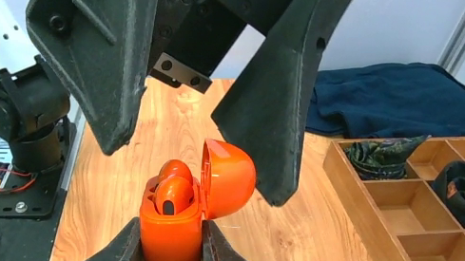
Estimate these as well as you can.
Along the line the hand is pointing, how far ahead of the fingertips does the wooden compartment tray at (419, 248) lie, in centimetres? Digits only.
13.0

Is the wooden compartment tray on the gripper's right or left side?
right

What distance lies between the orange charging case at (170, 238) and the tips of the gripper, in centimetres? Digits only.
3.7

